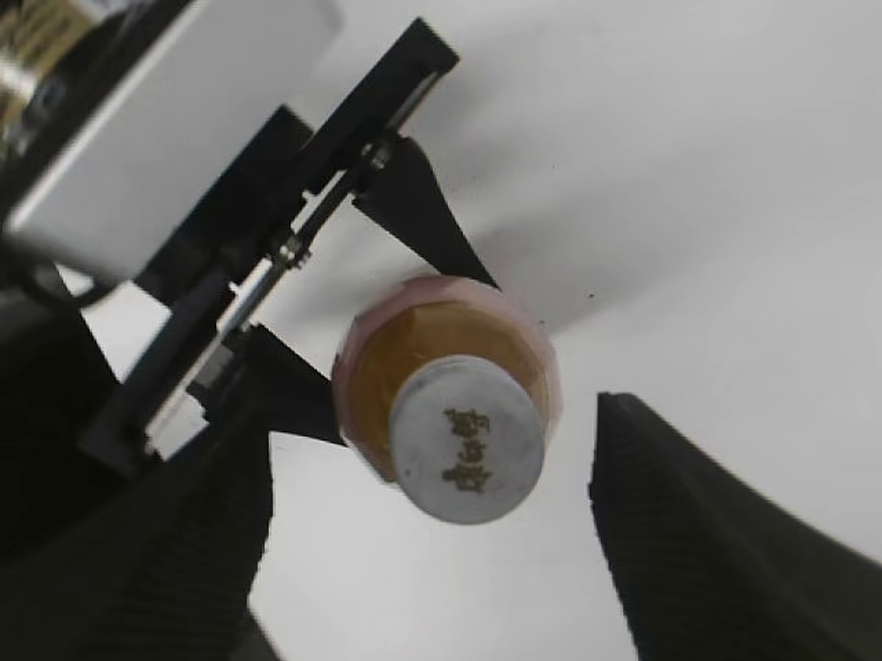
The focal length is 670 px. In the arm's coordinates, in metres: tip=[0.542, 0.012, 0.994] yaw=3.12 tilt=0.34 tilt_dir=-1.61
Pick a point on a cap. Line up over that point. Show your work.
Cap: at (466, 430)
Going straight down, the gripper lands at: (436, 434)
Error right in the picture ≈ 0.006 m
Error up in the picture ≈ 0.001 m
Picture right, in the arm's axes = (cos(yaw), sin(yaw)) = (cos(3.12), sin(3.12)) = (-1.000, 0.022)
Picture up, in the arm's axes = (-sin(yaw), cos(yaw)) = (-0.022, -1.000)
Move = error right × picture right + error up × picture up = 0.006 × (-1.000, 0.022) + 0.001 × (-0.022, -1.000) = (-0.006, -0.001) m
Target = tip + move = (0.542, 0.012) + (-0.006, -0.001) = (0.536, 0.011) m
Length of the move = √((-0.006)² + (-0.001)²) = 0.006 m
Already lined up (within 0.02 m)? 0.006 < 0.02, so yes
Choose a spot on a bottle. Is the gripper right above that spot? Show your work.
Bottle: at (445, 379)
Going straight down, the gripper lands at: (436, 434)
Error right in the picture ≈ 0.002 m
Error up in the picture ≈ 0.010 m
Picture right, in the arm's axes = (cos(yaw), sin(yaw)) = (cos(3.12), sin(3.12)) = (-1.000, 0.022)
Picture up, in the arm's axes = (-sin(yaw), cos(yaw)) = (-0.022, -1.000)
Move = error right × picture right + error up × picture up = 0.002 × (-1.000, 0.022) + 0.010 × (-0.022, -1.000) = (-0.002, -0.010) m
Target = tip + move = (0.542, 0.012) + (-0.002, -0.010) = (0.540, 0.002) m
Length of the move = √((-0.002)² + (-0.010)²) = 0.010 m
Lined up (within 0.02 m)? 0.010 < 0.02, so yes
